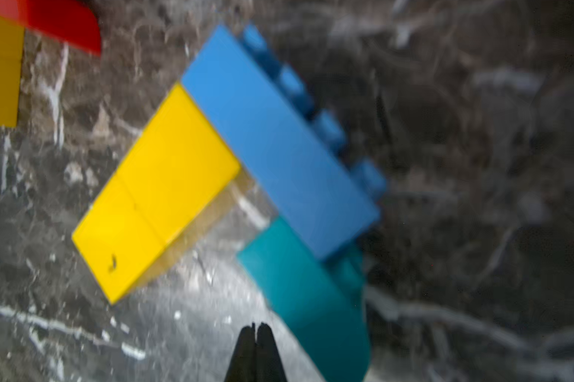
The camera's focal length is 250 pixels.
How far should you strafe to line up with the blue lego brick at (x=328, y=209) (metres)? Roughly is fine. The horizontal offset in the image from the tool tip to the blue lego brick at (x=328, y=209) is 0.02 metres to the right.
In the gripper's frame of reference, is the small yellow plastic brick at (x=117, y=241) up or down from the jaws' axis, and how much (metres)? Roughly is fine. The up/down move of the end effector in its own frame that lines it up with the small yellow plastic brick at (x=117, y=241) is 0.03 metres up.
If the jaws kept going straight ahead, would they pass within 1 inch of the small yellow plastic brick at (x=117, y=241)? no
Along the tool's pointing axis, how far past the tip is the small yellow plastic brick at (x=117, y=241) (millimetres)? The small yellow plastic brick at (x=117, y=241) lies ahead of the gripper tips, along the gripper axis, by 13 millimetres.
